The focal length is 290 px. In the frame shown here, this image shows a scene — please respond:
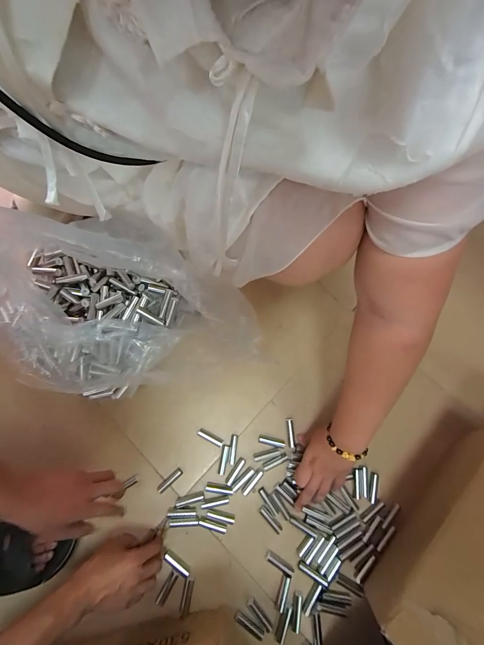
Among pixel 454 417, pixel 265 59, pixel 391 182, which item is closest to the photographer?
pixel 265 59

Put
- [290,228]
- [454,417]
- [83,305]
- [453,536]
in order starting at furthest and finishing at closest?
[454,417] → [83,305] → [453,536] → [290,228]

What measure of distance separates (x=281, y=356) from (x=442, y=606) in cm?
39.7

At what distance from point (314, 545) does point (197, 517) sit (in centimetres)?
20.8

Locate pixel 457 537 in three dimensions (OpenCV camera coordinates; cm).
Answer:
(27.7, 27.6, 37.6)

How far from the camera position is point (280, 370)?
594 millimetres

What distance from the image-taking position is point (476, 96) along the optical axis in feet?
0.51

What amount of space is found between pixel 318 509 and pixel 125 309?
0.49 metres

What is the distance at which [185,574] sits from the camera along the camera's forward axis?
0.48 meters

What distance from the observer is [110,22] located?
14.0cm

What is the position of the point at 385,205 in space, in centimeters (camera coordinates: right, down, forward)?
(11.7, -9.5, 23.7)

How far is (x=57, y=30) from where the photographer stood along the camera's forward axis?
0.457ft

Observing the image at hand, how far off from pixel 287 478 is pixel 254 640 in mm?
237

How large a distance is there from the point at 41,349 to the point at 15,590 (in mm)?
367

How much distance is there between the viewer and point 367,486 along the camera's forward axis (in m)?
0.53

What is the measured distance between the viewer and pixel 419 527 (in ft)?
1.64

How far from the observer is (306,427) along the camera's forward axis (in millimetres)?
559

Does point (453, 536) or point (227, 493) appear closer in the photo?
point (453, 536)

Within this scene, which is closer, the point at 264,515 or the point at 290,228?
the point at 290,228

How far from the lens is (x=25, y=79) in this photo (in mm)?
154

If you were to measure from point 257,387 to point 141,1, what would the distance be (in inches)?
21.27

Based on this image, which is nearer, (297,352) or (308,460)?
(308,460)

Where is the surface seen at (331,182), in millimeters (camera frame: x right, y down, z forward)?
(56, -88, 183)
